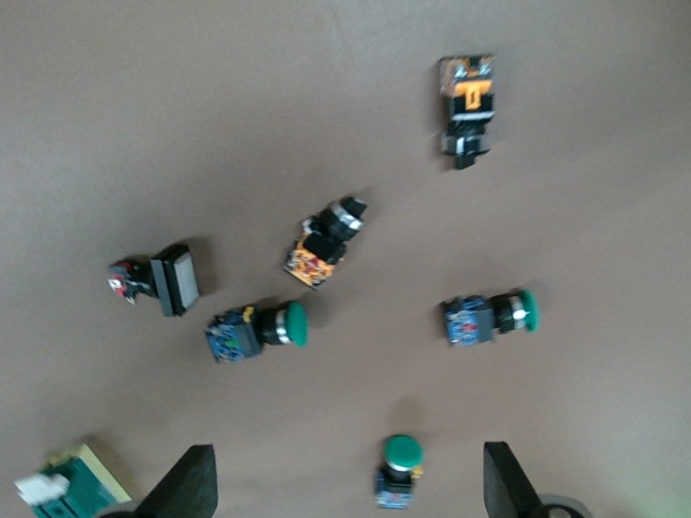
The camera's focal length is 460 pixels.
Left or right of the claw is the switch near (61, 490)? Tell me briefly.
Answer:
Left, I think.
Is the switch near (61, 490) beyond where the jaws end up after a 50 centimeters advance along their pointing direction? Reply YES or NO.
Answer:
NO.
